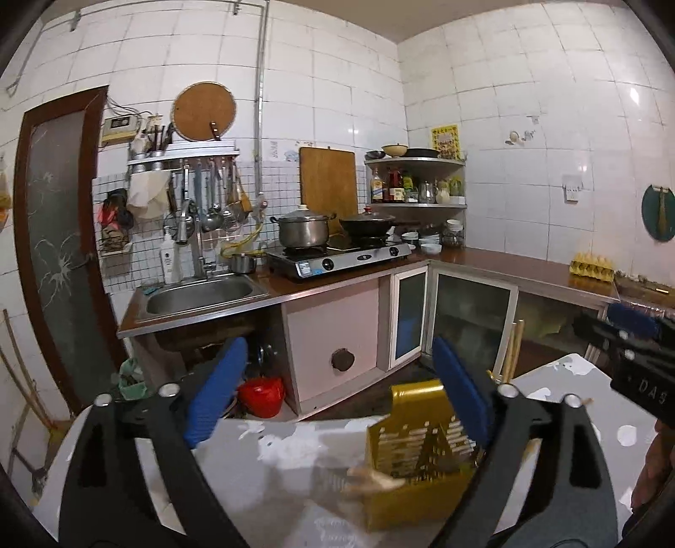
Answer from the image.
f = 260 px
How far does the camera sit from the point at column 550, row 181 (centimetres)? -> 117.1 cm
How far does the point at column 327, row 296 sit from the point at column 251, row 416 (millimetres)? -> 694 mm
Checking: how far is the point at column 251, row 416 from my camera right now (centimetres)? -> 105.6 cm
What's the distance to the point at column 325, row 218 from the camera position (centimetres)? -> 120.4 cm
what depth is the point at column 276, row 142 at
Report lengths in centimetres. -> 137.6 cm
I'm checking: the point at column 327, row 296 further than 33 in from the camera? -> yep
